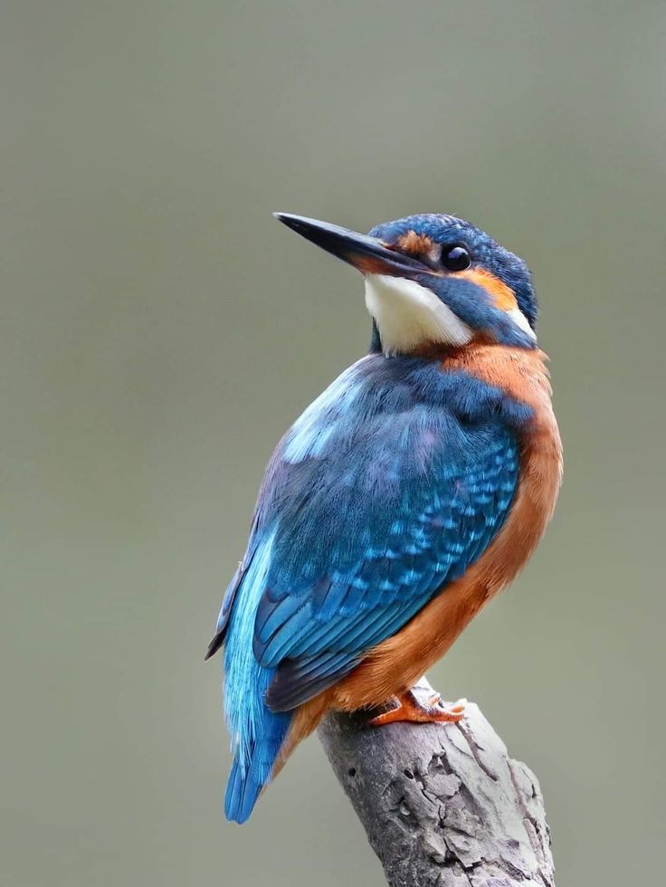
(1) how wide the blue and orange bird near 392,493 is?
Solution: 0.058 meters.
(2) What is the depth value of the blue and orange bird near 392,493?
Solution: 0.344 meters.
